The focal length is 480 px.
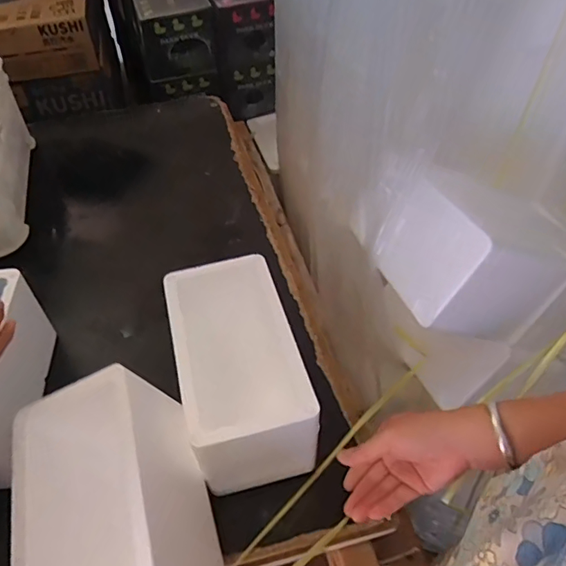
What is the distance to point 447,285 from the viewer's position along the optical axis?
0.53m

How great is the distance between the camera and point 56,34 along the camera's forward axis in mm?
1020

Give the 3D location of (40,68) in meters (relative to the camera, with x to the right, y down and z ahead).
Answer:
(-0.557, -0.493, 1.055)

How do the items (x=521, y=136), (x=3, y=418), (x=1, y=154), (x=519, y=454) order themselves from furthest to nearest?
(x=521, y=136), (x=1, y=154), (x=3, y=418), (x=519, y=454)

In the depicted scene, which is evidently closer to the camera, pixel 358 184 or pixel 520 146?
pixel 358 184

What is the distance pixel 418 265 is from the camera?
0.56 meters

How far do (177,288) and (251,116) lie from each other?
99.3cm

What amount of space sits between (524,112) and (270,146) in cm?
65.8

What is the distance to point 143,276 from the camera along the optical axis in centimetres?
72.2

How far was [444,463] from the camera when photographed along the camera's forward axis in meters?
0.46

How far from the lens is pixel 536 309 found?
56.0cm

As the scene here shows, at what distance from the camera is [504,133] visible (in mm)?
849

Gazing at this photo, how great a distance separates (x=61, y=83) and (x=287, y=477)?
1044 mm

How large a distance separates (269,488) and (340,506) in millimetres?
80

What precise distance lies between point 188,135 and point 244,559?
80.2 cm

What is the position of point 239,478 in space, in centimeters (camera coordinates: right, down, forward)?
(-4.7, 20.9, 50.8)

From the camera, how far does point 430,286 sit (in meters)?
0.55

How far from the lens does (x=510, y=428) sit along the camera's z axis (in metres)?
0.44

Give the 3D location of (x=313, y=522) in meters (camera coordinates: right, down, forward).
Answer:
(0.031, 0.257, 0.517)

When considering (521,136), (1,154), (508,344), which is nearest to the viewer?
(508,344)

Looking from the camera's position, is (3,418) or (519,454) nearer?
(519,454)

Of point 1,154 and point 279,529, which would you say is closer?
point 279,529

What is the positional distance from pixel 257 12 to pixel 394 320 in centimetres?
92.8
